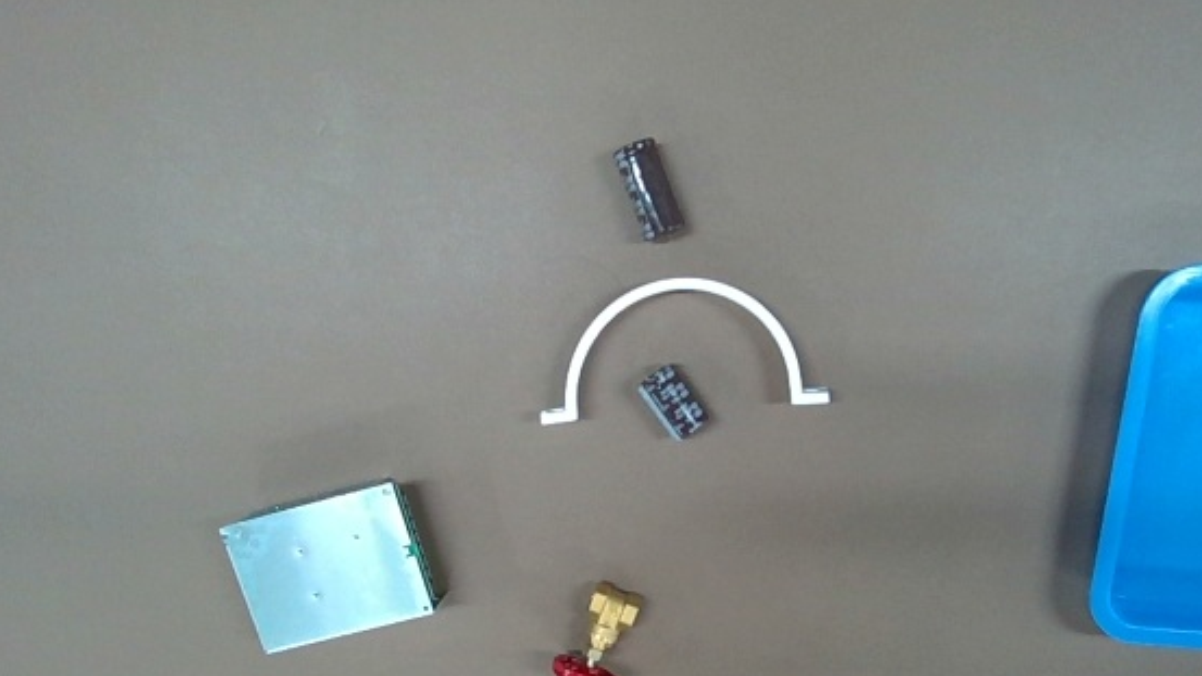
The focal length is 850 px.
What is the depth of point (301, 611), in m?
0.599
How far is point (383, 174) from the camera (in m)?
0.577
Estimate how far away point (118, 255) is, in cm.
59.1
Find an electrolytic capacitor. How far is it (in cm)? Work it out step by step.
Position in the image: (640, 161)
Opposite edges: (632, 145), (667, 236)
Apparent span = √((667 - 632)² + (236 - 145)²) = 97 px
True span ≈ 6.3 cm
Depth = focal length · true span / apparent span = 850 · 6.3 / 97 = 55.2 cm
